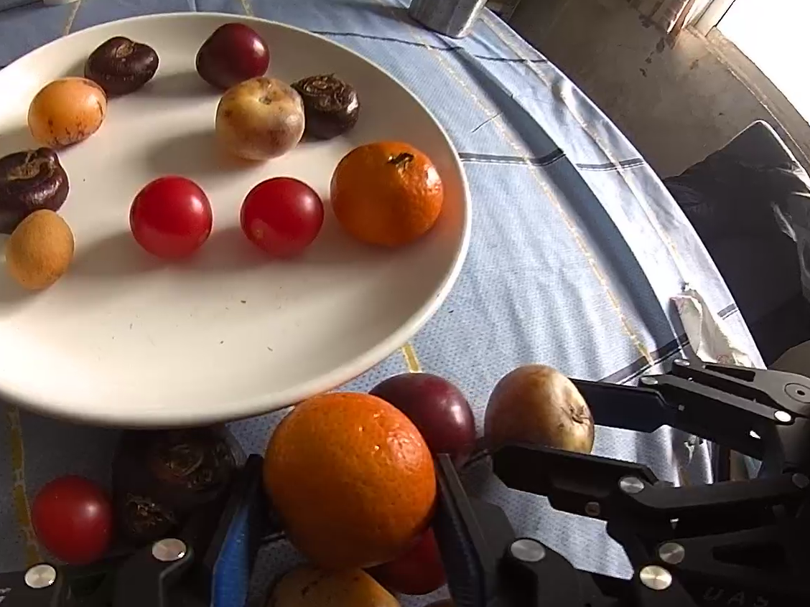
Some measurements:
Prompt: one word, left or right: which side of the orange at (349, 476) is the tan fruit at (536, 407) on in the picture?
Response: right

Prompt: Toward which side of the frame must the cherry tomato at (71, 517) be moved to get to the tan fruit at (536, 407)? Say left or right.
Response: right

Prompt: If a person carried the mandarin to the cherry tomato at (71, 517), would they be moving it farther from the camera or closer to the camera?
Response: closer

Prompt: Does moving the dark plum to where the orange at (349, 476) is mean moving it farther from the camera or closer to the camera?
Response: closer

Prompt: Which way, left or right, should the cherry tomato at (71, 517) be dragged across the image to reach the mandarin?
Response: right

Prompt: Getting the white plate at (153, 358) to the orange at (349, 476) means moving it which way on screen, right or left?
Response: right

